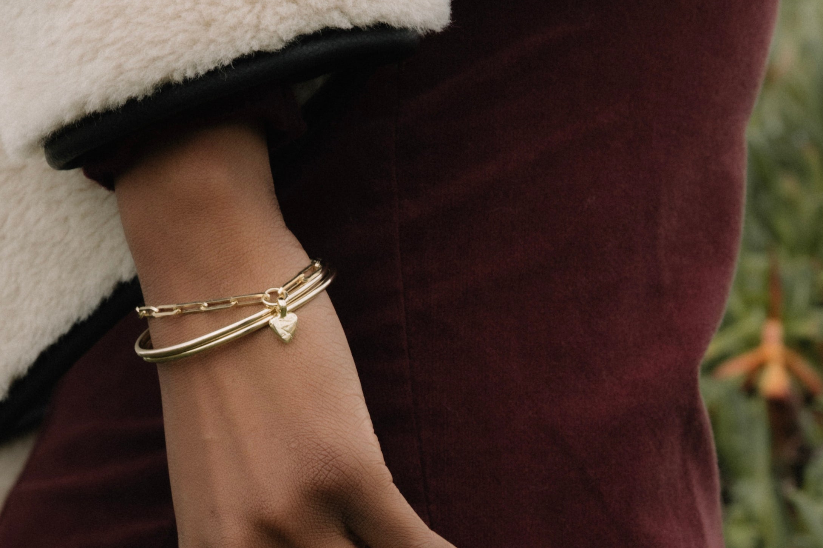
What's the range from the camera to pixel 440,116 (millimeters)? 622
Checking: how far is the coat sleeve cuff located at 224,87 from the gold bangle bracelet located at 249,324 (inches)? 3.0
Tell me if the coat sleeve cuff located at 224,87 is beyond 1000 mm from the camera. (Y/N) N
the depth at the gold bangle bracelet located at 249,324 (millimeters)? 586
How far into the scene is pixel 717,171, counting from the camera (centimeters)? 67.7
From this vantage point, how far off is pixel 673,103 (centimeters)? 65.0
